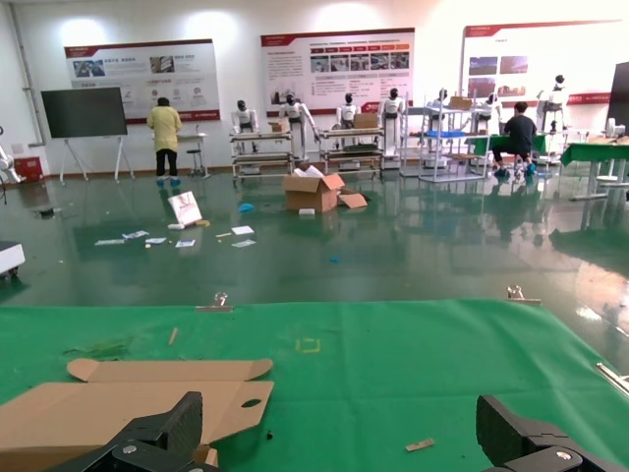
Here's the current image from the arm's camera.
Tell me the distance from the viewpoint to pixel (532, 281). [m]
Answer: 2.85 metres
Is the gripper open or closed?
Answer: Wide open
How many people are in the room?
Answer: Two
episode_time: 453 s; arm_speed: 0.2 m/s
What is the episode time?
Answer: The episode time is 453 s.
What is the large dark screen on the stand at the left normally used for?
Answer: Showing presentations or video
